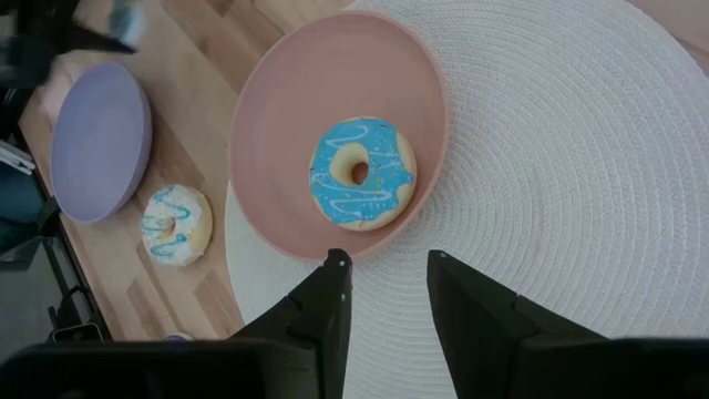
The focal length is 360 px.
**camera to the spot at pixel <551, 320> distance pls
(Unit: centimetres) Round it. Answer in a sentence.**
The camera is 6cm from the spot at pixel <551, 320>.

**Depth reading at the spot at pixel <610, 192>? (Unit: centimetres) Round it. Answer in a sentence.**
The camera is 21cm from the spot at pixel <610, 192>.

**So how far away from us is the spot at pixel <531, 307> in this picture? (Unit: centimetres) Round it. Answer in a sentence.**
It's roughly 7cm from the lens.

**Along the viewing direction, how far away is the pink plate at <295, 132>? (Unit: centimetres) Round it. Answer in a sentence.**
I'd say 32cm.

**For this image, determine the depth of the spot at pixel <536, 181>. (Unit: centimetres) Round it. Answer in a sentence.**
It's roughly 23cm from the lens.

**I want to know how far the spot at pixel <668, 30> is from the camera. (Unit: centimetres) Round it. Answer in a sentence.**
The camera is 21cm from the spot at pixel <668, 30>.

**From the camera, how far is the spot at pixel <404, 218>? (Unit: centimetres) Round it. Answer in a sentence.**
The spot at pixel <404, 218> sits about 25cm away.

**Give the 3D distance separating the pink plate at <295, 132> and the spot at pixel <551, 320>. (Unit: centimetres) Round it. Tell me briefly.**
Close to 28cm.

